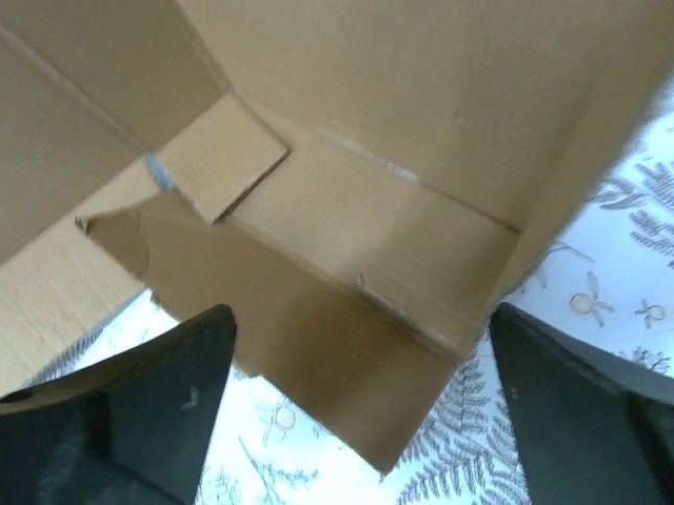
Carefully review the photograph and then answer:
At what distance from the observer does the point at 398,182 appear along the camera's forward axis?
217 millimetres

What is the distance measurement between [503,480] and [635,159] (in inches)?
5.71

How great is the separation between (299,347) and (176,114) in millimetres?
143

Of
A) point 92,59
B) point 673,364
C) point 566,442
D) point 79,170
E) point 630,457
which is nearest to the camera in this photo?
point 630,457

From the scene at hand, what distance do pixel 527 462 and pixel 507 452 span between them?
0.073 metres

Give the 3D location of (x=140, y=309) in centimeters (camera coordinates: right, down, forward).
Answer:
(-10.4, 3.1, 24.7)

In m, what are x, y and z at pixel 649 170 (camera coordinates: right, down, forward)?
(0.132, -0.034, 0.183)

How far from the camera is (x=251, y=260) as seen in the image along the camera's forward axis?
9.08 inches

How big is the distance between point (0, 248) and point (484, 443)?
0.835ft

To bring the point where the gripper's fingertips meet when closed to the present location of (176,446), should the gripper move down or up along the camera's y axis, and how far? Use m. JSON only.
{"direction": "down", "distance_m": 0.024}

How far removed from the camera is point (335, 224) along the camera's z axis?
0.222 m

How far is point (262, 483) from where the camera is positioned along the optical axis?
0.679 feet

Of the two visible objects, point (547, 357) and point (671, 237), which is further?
point (671, 237)

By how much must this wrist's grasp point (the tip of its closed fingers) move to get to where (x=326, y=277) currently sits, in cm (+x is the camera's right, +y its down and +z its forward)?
(-1.3, -0.8, 7.0)

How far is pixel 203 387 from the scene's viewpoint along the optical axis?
12.1 centimetres

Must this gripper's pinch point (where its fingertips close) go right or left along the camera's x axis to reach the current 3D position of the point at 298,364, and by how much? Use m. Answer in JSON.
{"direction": "left", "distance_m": 0.026}

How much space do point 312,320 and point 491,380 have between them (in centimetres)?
8.4

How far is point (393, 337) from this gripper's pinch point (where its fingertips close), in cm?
5.7

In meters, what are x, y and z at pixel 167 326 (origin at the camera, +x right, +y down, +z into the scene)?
(-0.087, 0.038, 0.240)

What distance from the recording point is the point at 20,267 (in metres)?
0.251

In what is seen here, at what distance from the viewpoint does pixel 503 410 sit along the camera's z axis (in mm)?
182

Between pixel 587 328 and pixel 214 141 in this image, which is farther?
pixel 214 141

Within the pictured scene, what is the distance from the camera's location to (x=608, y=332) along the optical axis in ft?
0.577

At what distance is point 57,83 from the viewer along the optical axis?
202mm

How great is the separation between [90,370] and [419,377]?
0.134 m

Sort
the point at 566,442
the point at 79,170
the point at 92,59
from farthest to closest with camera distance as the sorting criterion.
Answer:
the point at 79,170, the point at 92,59, the point at 566,442

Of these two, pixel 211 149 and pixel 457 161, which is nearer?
pixel 457 161
